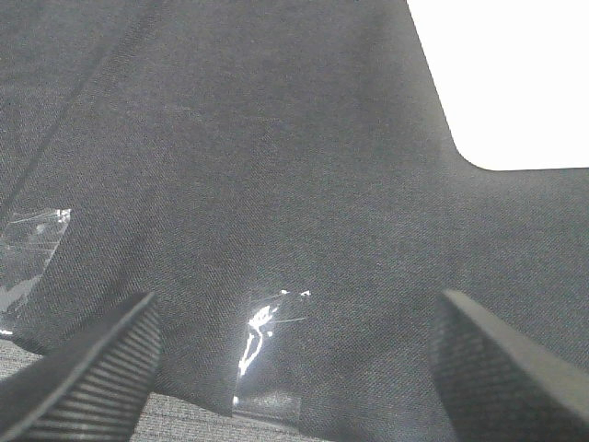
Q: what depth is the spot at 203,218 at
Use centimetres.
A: 38.4 cm
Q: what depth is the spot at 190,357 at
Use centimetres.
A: 32.3 cm
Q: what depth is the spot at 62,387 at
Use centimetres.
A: 7.4 cm
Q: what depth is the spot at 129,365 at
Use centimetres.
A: 10.0 cm
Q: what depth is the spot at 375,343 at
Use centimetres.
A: 32.9 cm
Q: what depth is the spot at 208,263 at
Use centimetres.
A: 36.2 cm
